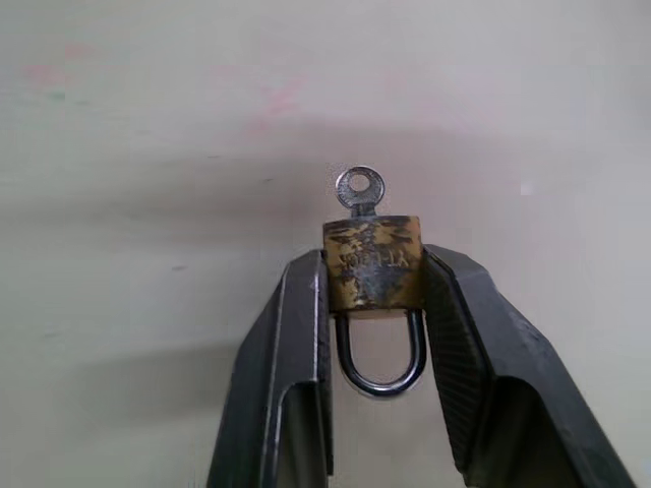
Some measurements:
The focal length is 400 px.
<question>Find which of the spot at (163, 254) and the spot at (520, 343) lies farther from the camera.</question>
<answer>the spot at (163, 254)</answer>
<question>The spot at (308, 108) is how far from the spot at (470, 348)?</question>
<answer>approximately 0.093 m</answer>
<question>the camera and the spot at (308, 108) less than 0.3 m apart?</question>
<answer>yes</answer>
